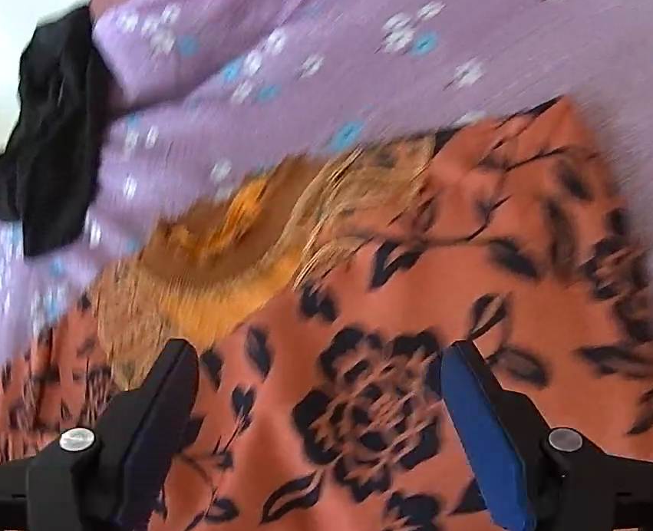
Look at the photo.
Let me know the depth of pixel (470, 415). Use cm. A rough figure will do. 10
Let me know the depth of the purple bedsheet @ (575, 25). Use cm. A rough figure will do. 24
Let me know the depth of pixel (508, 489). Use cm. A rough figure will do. 7
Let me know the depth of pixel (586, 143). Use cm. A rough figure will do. 19
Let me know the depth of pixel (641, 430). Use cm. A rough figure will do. 12
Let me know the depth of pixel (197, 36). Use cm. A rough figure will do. 45
